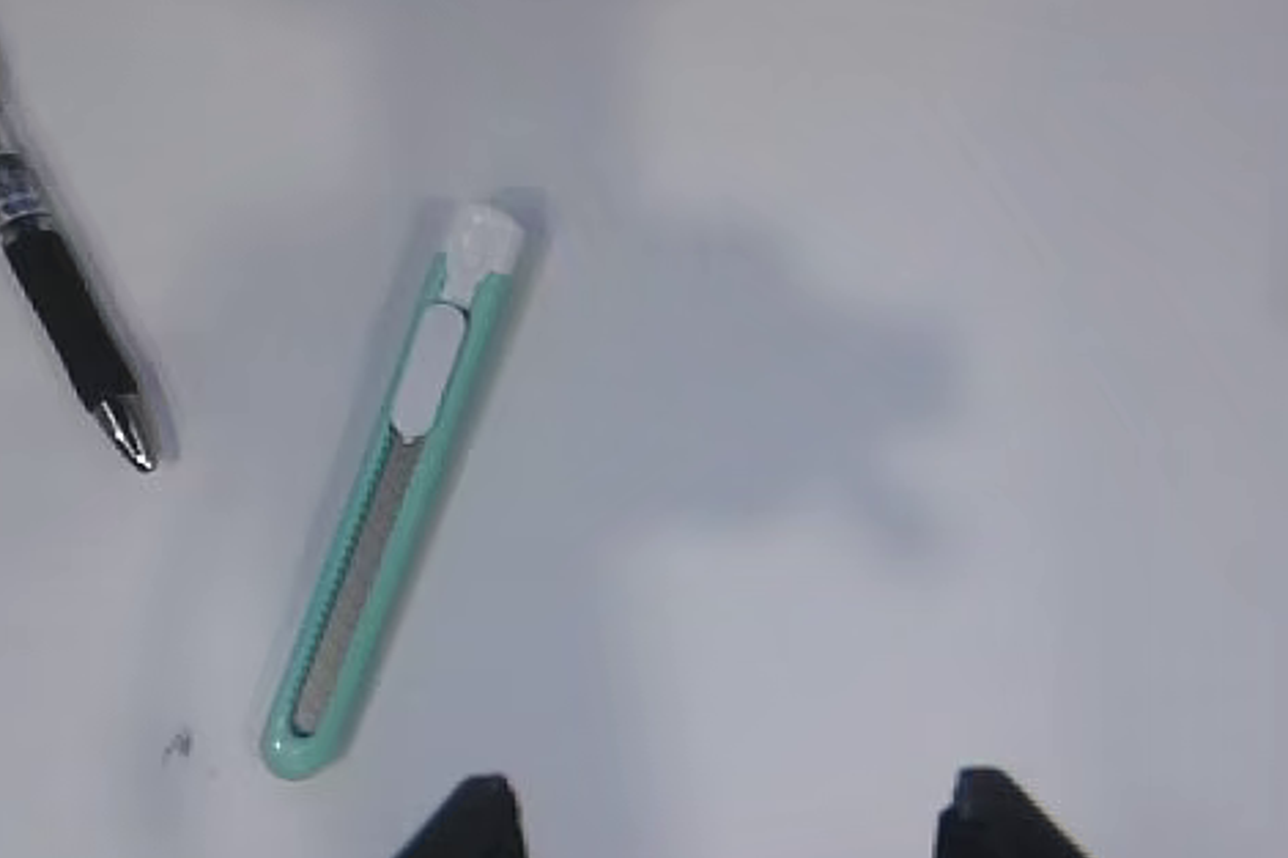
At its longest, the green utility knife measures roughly thirteen centimetres.
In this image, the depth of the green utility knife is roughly twenty-eight centimetres.
